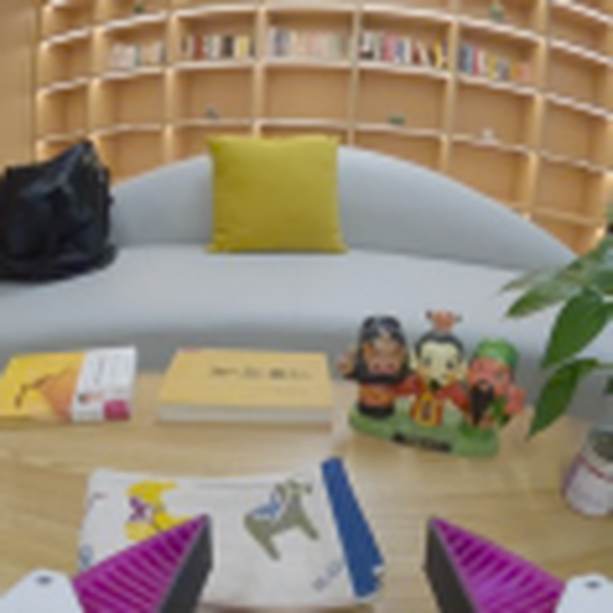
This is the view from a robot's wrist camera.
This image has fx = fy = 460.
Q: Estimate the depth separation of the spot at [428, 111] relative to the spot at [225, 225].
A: By about 129 cm.
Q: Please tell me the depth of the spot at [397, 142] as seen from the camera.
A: Estimated at 269 cm.
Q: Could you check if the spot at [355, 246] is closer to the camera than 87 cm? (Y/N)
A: N
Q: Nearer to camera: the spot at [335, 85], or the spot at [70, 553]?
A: The spot at [70, 553], I think.
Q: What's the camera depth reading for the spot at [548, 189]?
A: The spot at [548, 189] sits about 273 cm away.
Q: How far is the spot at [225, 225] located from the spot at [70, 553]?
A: Somewhere around 111 cm.
